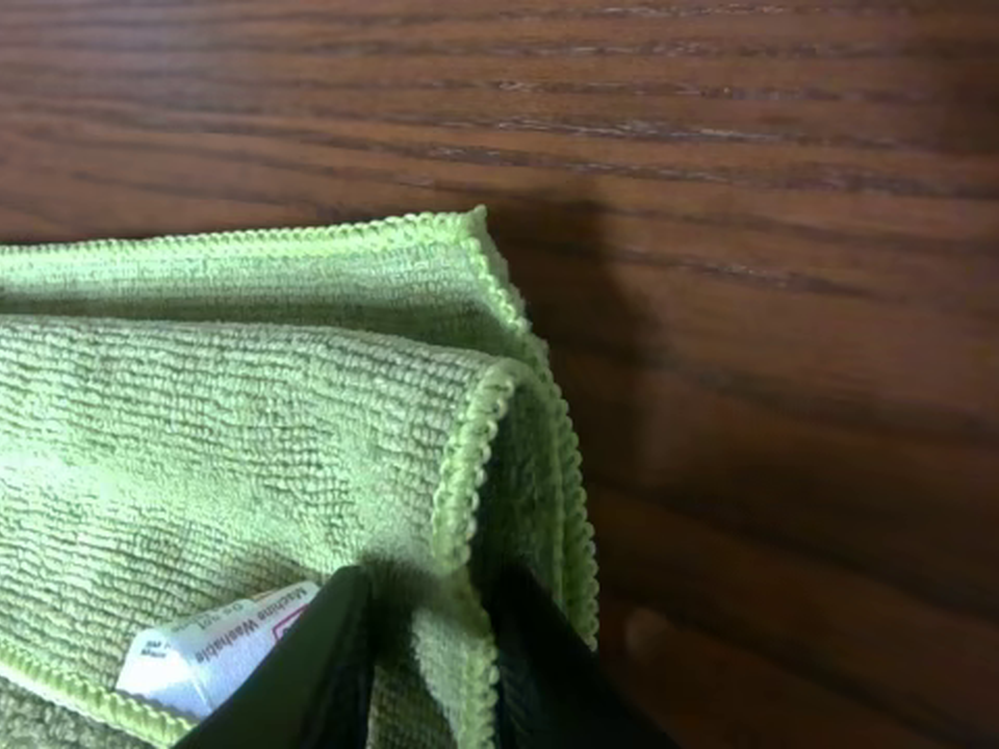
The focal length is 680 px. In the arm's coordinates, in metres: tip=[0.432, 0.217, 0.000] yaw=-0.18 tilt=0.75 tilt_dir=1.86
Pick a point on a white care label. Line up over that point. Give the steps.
White care label: pixel (194, 656)
Where the gripper would land: (425, 619)
Gap right in the picture ~ -0.030 m
Gap up in the picture ~ -0.006 m
Picture right, in the arm's axes = (cos(yaw), sin(yaw)) = (cos(-0.18), sin(-0.18)) = (0.984, -0.179)
Picture up, in the arm's axes = (-sin(yaw), cos(yaw)) = (0.179, 0.984)
Move = gap right * picture right + gap up * picture up = -0.030 * (0.984, -0.179) + (-0.006) * (0.179, 0.984) = (-0.031, -0.001) m
Goal = tip + move = (0.432, 0.217) + (-0.031, -0.001) = (0.401, 0.216) m
Length of the move = sqrt((-0.031)**2 + (-0.001)**2) = 0.031 m
Lined up before moving (within 0.02 m)? 0.031 >= 0.02, so no
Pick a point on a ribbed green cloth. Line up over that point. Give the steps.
Ribbed green cloth: pixel (107, 433)
Where the gripper would land: (425, 619)
Gap right in the picture ~ -0.058 m
Gap up in the picture ~ 0.028 m
Picture right, in the arm's axes = (cos(yaw), sin(yaw)) = (cos(-0.18), sin(-0.18)) = (0.984, -0.179)
Picture up, in the arm's axes = (-sin(yaw), cos(yaw)) = (0.179, 0.984)
Move = gap right * picture right + gap up * picture up = -0.058 * (0.984, -0.179) + 0.028 * (0.179, 0.984) = (-0.052, 0.038) m
Goal = tip + move = (0.432, 0.217) + (-0.052, 0.038) = (0.380, 0.255) m
Length of the move = sqrt((-0.052)**2 + 0.038**2) = 0.064 m
Lined up before moving (within 0.02 m)? 0.064 >= 0.02, so no
